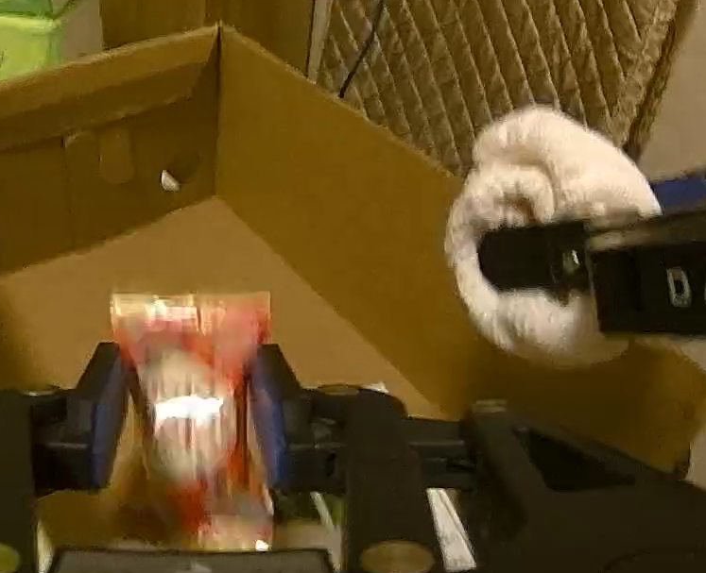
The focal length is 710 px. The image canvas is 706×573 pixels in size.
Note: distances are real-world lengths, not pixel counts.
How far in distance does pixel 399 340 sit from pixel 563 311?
219 mm

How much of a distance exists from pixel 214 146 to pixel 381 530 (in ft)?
1.316

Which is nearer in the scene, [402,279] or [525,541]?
[525,541]

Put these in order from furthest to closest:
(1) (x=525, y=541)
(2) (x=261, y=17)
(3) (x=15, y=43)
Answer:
1. (2) (x=261, y=17)
2. (3) (x=15, y=43)
3. (1) (x=525, y=541)

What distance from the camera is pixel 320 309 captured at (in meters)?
0.419

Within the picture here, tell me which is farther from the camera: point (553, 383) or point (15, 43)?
point (15, 43)

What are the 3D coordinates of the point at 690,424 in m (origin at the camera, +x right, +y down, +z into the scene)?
(0.126, 0.053, 0.238)

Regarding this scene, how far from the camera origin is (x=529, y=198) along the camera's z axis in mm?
185

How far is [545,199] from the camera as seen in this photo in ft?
0.596

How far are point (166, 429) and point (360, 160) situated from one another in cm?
22.9

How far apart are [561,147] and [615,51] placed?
0.511m

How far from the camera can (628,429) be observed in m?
0.270

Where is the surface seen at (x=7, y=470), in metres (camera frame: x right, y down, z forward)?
(-0.040, 0.023, 0.076)

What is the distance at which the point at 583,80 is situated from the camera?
0.655 m

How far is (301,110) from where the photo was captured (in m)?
0.368

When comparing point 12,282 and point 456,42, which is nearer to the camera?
point 12,282

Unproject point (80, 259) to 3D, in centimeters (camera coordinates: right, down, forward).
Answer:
(-16.6, -1.5, 41.2)

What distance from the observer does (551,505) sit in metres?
0.076

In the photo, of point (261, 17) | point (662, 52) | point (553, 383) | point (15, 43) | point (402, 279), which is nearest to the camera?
point (553, 383)

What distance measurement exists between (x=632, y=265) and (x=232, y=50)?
12.52 inches

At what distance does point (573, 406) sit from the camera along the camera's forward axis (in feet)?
0.972

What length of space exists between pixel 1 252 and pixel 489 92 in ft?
1.766

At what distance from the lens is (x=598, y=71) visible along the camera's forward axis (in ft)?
2.094
